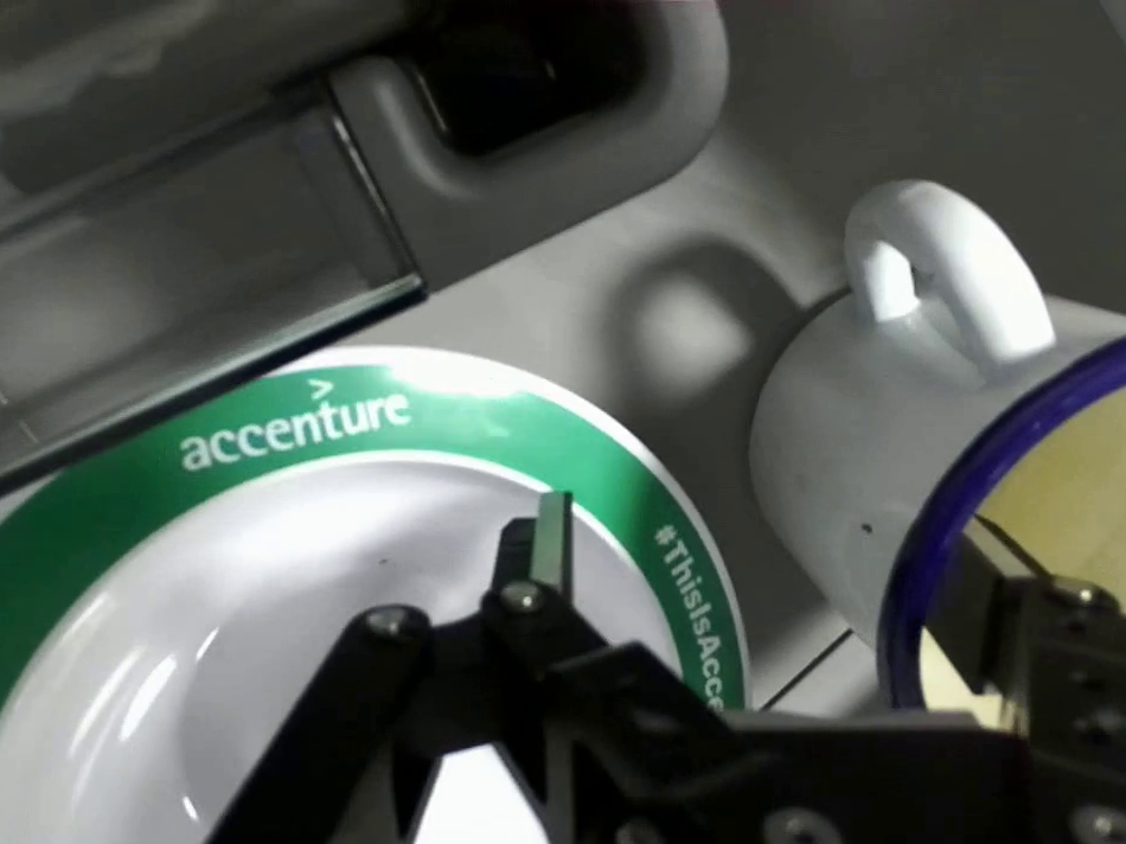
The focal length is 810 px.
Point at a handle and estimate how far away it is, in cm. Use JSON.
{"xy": [919, 229], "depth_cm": 12.7}
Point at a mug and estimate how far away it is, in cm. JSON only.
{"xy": [971, 398], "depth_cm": 12.9}
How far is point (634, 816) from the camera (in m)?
0.077
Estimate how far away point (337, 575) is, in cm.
17.8
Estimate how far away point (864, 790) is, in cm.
8.1
